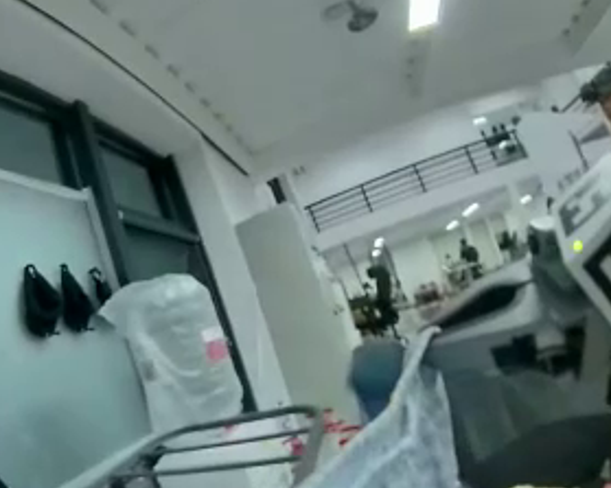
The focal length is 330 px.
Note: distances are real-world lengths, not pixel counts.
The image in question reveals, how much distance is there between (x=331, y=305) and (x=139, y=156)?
5.510 ft

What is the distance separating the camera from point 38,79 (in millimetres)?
1258

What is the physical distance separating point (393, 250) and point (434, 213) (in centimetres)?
126.1

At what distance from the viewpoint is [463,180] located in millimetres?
7665

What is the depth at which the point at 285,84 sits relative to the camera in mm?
2798

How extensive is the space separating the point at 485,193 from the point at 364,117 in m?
5.271

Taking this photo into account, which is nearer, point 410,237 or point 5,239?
point 5,239

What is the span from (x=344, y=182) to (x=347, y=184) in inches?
2.97

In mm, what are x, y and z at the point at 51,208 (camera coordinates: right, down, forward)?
(-1031, -211, 1144)

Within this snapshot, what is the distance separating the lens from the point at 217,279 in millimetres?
2246

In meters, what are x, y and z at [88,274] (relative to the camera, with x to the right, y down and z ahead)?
(-0.902, 0.090, 1.200)

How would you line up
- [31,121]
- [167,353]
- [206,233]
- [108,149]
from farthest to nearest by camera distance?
[206,233] → [108,149] → [31,121] → [167,353]

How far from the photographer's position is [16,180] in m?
1.004

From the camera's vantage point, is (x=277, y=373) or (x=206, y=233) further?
(x=206, y=233)

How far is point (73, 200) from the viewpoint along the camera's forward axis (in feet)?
4.278

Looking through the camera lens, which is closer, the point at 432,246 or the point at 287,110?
the point at 287,110

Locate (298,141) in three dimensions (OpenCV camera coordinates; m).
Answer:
(-0.044, -1.074, 3.613)

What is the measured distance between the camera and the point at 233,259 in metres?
2.254

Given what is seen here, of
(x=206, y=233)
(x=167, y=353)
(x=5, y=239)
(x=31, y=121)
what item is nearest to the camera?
(x=167, y=353)

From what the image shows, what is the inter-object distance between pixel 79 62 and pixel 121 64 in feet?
0.931

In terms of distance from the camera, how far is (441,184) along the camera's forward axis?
7859 mm

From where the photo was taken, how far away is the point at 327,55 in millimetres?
2667

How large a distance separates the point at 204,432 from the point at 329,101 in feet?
10.588
